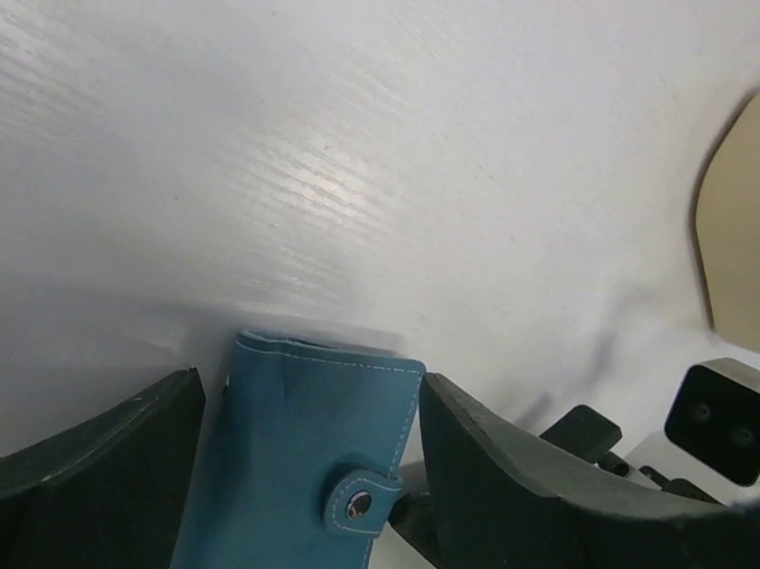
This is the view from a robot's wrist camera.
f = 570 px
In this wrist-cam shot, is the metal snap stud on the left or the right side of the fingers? Right.
